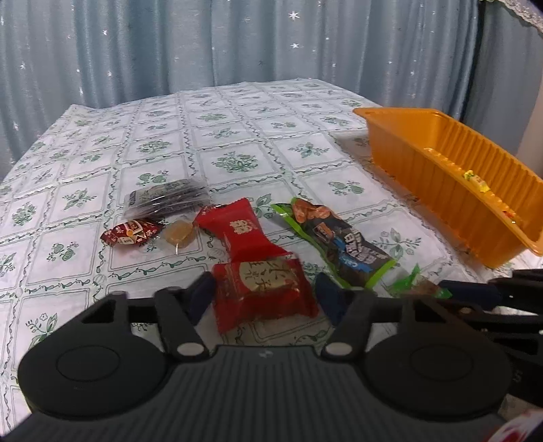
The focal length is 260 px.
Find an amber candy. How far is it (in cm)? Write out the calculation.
Location: (180, 233)
Edge pixels: (168, 243), (193, 222)
Apparent size = √((193 - 168)² + (243 - 222)²) = 33 px
Real size ≈ 2.8 cm
Depth = focal length × real size / apparent size = 260 × 2.8 / 33 = 22.1 cm
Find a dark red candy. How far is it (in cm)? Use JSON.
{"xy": [131, 233], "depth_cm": 18.9}
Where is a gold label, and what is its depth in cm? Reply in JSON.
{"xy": [268, 282], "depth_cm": 14.4}
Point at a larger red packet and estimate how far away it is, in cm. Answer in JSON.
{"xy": [243, 231], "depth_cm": 18.1}
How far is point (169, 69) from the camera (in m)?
0.58
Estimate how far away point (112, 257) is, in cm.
18.8
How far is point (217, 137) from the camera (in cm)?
35.4
